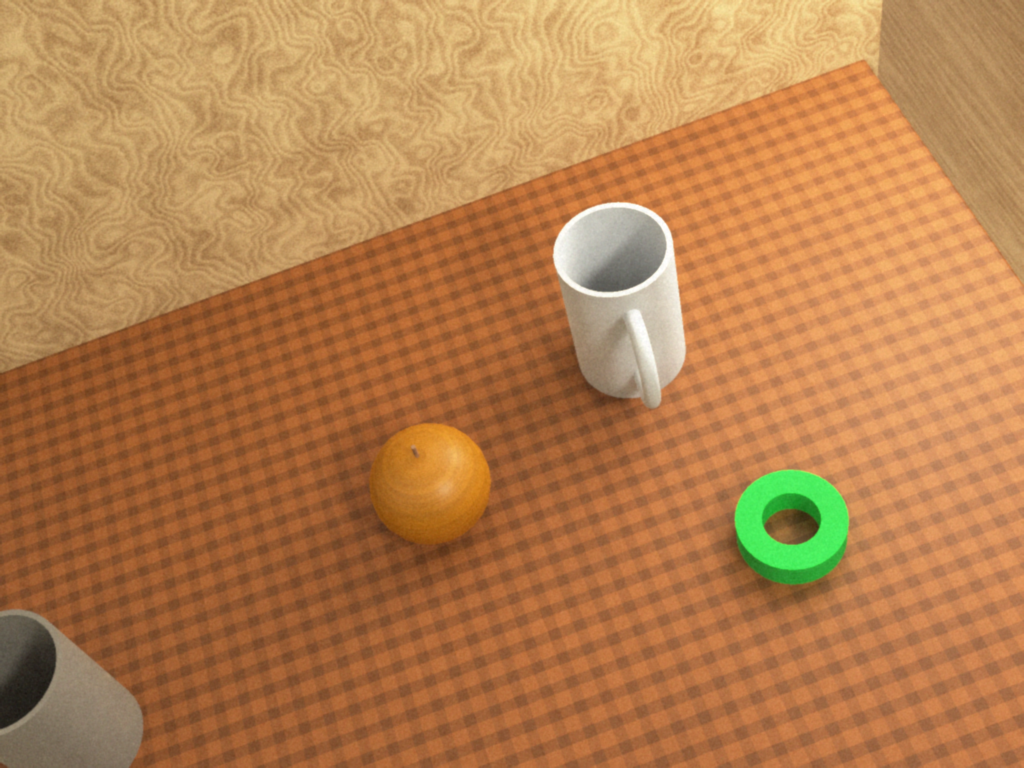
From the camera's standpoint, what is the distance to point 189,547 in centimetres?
82.4

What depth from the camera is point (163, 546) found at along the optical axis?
82.7cm

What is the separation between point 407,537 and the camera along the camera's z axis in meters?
0.767

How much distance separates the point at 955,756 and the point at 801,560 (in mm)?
123

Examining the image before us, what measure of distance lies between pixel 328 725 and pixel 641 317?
0.282 m

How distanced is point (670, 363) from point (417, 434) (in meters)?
0.161

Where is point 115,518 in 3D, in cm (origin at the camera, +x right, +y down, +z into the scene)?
(-24.6, 8.3, 84.4)

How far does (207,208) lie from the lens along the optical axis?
86.6cm

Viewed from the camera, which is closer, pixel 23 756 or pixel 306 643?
pixel 23 756

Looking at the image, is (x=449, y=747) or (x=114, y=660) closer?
(x=449, y=747)

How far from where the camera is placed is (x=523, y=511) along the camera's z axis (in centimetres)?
79.7

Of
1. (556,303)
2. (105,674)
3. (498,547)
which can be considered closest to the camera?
(105,674)

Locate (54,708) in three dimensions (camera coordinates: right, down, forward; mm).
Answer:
(-227, 161, 677)

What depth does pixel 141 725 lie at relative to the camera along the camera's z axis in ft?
2.503

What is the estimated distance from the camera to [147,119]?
0.797 metres

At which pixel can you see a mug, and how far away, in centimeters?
(625, 317), 75.1 centimeters

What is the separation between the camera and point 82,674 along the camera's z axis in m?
0.701

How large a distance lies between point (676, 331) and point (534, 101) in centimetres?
19.0
